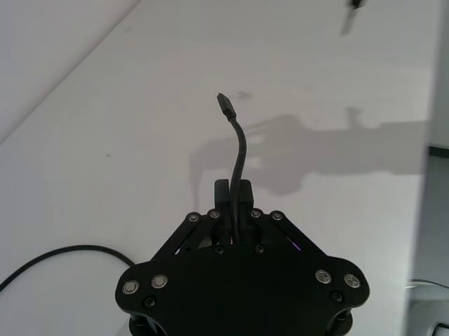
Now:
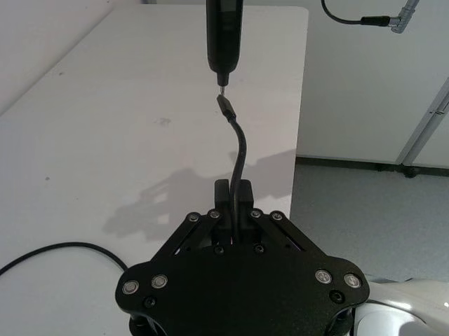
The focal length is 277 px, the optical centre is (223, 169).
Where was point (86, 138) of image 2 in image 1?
[161, 102]
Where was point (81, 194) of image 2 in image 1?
[153, 176]
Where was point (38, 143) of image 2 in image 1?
[109, 106]
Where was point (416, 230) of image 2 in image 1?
out of view
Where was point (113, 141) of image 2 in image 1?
[192, 108]
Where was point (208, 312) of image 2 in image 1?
on the gripper
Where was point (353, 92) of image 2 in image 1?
out of view
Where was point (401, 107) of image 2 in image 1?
out of view
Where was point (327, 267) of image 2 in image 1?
on the gripper
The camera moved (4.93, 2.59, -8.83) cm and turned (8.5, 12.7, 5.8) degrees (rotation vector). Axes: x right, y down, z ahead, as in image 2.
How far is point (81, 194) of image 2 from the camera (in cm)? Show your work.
Match in image 1: (153, 176)
Lens distortion: small
With the camera's turn undone = (153, 176) rotated by (-8.5, -12.7, -5.8) degrees = (84, 231)
Shift in y = 231 - 194 = 37 px
Pixels from centre = 231 - 169 = 62 px
Depth = (focal length × move down - pixels from centre × move ahead) / shift = (277 × 2.59 - 62 × (-8.83)) / 37 = (717.43 - (-547.46)) / 37 = 1264.89 / 37 = 34.2 cm
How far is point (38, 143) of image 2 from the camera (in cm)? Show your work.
Match in image 1: (109, 106)
Lens distortion: small
With the camera's turn undone = (109, 106) rotated by (-8.5, -12.7, -5.8) degrees = (27, 159)
Shift in y = 159 - 143 = 16 px
Pixels from centre = 159 - 169 = -10 px
Depth = (focal length × move down - pixels from centre × move ahead) / shift = (277 × 2.59 - (-10) × (-8.83)) / 16 = (717.43 - 88.3) / 16 = 629.13 / 16 = 39.3 cm
